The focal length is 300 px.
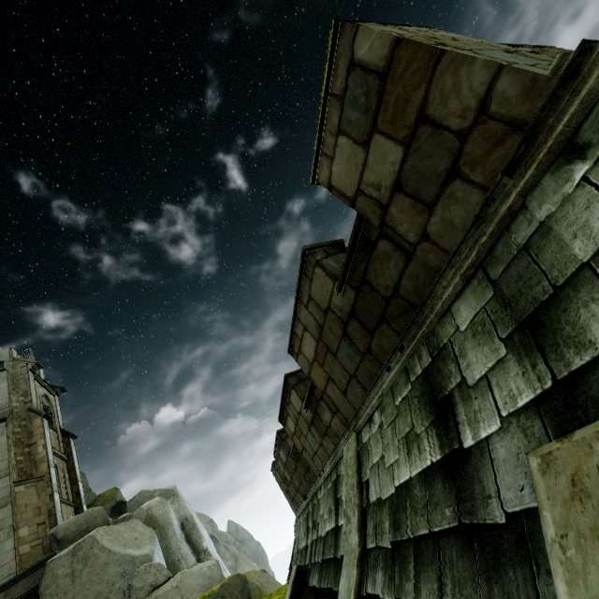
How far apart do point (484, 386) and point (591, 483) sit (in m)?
0.77

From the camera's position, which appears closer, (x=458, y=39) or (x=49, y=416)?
(x=458, y=39)

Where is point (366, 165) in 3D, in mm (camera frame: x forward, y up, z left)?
(2727, 1223, -609)

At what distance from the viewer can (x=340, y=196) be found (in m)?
3.15

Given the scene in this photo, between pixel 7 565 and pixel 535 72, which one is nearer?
pixel 535 72

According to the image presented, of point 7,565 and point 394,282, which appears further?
point 7,565

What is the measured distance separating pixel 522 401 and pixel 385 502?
2.24 metres

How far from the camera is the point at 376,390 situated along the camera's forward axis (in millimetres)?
3838

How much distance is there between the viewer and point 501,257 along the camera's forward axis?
5.78 feet

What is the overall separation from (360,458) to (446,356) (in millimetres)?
2561

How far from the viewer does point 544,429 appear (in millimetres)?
1363

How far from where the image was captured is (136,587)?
14141mm

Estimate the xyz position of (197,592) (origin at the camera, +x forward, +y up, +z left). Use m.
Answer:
(14.03, -13.75, 4.80)

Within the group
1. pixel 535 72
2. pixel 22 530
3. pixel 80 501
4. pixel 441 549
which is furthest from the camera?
pixel 80 501

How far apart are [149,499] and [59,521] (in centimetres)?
805

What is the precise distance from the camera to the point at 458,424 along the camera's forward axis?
80.1 inches

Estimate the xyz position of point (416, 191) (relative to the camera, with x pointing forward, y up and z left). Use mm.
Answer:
(2395, 864, -939)

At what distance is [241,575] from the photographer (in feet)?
39.2

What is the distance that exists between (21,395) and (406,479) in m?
28.7

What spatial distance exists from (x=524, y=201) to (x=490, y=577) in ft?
6.40

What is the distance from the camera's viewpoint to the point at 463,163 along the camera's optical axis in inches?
79.7

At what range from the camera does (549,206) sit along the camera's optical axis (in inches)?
57.8

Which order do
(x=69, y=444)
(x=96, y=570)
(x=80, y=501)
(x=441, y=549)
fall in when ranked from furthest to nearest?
(x=69, y=444), (x=80, y=501), (x=96, y=570), (x=441, y=549)
